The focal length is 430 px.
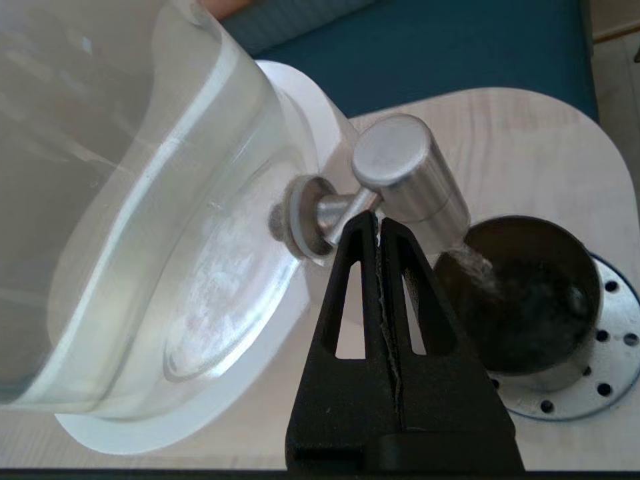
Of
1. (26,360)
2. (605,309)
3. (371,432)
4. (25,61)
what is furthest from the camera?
(605,309)

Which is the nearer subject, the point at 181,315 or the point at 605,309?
the point at 181,315

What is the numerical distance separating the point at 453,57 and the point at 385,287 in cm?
88.7

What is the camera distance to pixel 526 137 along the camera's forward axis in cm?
38.4

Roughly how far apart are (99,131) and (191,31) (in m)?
0.050

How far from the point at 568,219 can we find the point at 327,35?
93.4 centimetres

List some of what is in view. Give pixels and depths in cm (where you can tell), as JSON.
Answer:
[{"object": "tap", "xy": [413, 175], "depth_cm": 12.2}, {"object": "cup", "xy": [526, 314]}]

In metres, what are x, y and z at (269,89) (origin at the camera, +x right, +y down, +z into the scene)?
(-0.022, -0.065, 0.190)

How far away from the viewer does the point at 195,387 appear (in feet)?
0.550

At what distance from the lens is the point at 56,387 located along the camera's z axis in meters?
0.146

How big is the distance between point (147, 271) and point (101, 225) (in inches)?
0.92

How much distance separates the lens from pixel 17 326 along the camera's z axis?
5.10 inches

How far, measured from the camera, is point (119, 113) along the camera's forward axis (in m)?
0.127

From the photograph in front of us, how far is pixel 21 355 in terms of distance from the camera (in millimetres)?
134

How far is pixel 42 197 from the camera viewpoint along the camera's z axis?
119 mm

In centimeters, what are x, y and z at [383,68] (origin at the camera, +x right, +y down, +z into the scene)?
(14.1, -37.8, 95.5)

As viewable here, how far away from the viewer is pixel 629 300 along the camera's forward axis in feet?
0.848

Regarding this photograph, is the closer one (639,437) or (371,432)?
(371,432)
